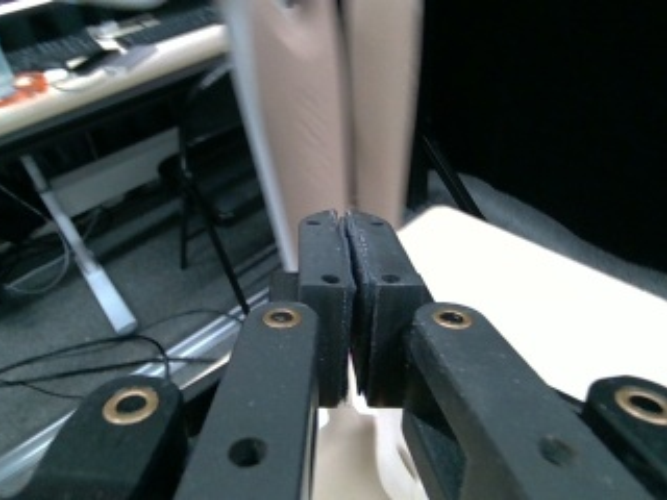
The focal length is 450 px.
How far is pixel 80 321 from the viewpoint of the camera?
4.861ft

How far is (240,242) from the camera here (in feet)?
5.715

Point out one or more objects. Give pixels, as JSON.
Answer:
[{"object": "hanging handles", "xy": [317, 107]}]

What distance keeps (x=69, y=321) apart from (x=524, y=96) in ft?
5.299

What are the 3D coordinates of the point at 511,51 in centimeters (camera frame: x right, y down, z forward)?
(50.0, -56.0, 129.4)

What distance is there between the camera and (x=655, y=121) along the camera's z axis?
3.667ft

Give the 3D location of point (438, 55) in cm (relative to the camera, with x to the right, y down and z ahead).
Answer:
(34.1, -63.6, 149.2)

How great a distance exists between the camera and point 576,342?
503 millimetres

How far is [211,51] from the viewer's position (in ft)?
3.999

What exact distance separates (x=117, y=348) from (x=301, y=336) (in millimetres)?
1499

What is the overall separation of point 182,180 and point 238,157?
271mm

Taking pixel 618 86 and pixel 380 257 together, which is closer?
pixel 380 257

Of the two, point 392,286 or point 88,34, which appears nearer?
point 392,286

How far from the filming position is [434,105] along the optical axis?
5.375ft

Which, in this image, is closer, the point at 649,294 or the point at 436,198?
the point at 649,294

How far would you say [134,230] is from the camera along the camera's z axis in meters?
1.858

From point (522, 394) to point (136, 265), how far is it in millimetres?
1799

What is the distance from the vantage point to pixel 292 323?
0.074 meters
